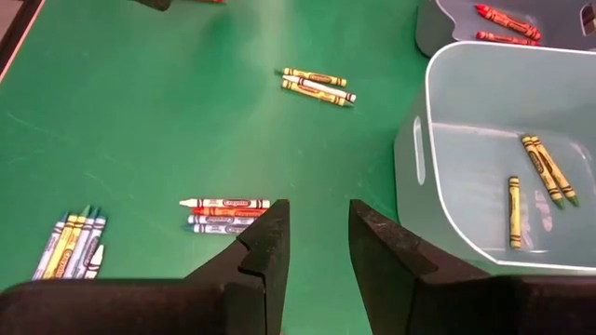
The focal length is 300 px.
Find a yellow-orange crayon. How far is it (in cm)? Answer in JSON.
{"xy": [289, 85], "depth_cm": 37.1}
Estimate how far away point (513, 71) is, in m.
0.287
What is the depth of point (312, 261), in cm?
30.4
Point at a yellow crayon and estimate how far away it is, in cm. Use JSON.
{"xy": [553, 168], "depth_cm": 34.6}
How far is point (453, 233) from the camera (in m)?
0.207
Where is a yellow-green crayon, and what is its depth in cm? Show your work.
Location: (514, 180)
Opposite edges: (513, 176), (515, 247)
Apparent size = sqrt((515 - 513)^2 + (247 - 176)^2) = 71 px
True size: about 8.0 cm
Depth = focal length * true size / apparent size = 300 * 8.0 / 71 = 33.8 cm
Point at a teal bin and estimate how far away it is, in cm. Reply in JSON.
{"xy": [506, 91], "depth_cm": 31.1}
